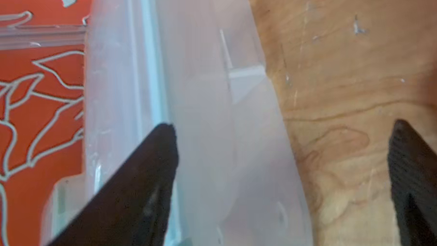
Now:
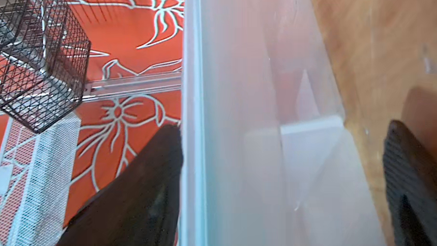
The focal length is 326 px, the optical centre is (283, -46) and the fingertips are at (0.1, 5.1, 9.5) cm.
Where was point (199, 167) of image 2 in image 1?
[155, 114]
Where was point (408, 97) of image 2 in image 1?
[335, 50]
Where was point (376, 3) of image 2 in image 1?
out of view
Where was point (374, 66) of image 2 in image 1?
[305, 28]
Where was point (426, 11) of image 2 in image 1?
out of view
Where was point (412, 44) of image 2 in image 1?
[345, 14]
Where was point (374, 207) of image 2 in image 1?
[287, 133]
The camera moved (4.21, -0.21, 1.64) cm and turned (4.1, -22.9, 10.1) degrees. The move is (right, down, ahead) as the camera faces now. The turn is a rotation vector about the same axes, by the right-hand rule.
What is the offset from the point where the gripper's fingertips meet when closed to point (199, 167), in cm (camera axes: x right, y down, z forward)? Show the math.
Same point in image 1: (155, 114)
Lens distortion: small
Corrected for the turn = (155, 114) rotated by (-4.1, 22.9, -10.1) degrees = (320, 143)
Parallax in x = 320 - 199 = 121 px
Pixels from centre = 320 - 283 = 37 px
Depth = (focal length * move right - pixels from centre * move ahead) / parallax = (326 * 4.21 - 37 * 1.64) / 121 = (1372.46 - 60.68) / 121 = 1311.78 / 121 = 10.8 cm
Right of the camera: about -2.8 cm
Down from the camera: about 6.6 cm
From the fingertips = (right, down, depth) - fingertips = (-2.8, 6.6, 10.8) - (0.1, 5.1, 9.5) = (-2.9, 1.5, 1.3) cm
Between the fingers? no
